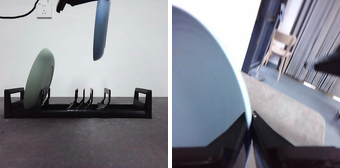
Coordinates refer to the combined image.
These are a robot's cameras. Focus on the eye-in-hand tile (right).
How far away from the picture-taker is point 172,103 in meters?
0.177

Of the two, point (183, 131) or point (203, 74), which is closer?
point (203, 74)

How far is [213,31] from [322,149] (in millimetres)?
106

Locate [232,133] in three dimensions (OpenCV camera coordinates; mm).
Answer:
(-14, 29, 92)

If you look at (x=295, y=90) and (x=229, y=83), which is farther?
(x=295, y=90)

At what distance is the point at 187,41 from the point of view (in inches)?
5.66

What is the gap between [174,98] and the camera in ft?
0.574

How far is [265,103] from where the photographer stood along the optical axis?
71.5 centimetres

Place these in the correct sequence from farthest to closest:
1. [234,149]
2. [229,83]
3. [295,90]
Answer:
[295,90] > [229,83] > [234,149]

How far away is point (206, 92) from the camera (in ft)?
0.507

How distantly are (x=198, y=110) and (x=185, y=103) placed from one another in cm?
1.9

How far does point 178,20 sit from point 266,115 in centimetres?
55.0

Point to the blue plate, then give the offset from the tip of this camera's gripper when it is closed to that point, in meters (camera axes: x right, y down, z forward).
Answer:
(184, 84), offset (-0.070, -0.027, 0.033)

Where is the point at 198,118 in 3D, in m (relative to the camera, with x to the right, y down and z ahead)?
(-0.061, 0.037, 0.168)

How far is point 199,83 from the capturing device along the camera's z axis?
0.156m

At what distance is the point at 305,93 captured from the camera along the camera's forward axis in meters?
2.706

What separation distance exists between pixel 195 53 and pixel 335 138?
2114 mm

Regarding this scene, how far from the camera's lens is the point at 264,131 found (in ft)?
0.310
